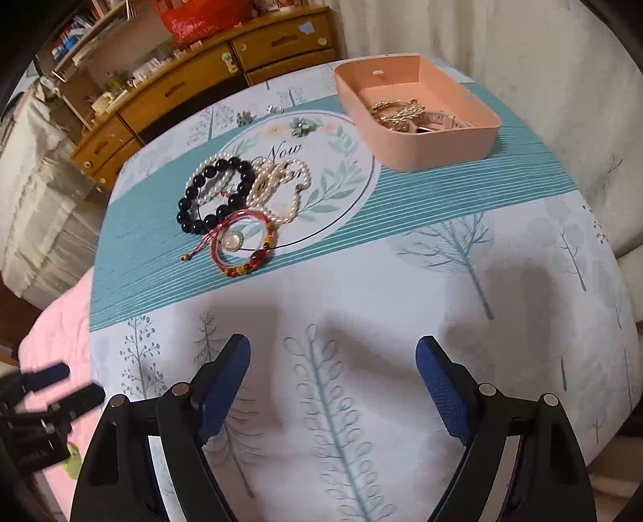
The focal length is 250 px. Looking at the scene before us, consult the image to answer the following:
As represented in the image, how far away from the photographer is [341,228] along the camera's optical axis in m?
0.187

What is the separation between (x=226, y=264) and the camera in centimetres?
18.6

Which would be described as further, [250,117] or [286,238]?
[250,117]

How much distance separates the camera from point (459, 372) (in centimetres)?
7.7

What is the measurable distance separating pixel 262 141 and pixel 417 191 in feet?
0.557

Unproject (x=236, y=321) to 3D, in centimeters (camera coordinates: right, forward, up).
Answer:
(-7.0, 16.9, -4.2)

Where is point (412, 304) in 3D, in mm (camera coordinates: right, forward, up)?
(55, 160, -27)

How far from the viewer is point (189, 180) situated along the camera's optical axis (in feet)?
0.749

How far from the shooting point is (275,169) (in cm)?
21.5

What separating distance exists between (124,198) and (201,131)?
14.6 cm

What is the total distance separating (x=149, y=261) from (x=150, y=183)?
126mm

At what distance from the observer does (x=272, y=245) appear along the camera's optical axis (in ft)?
0.617

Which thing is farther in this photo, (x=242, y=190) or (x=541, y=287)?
(x=242, y=190)

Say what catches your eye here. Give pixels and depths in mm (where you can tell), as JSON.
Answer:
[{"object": "red cord bracelet", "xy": [244, 249]}, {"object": "tray", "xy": [418, 117], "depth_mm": 225}]

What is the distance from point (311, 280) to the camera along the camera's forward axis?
174 millimetres

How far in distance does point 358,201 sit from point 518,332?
0.168 m

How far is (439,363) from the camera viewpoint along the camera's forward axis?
0.275ft
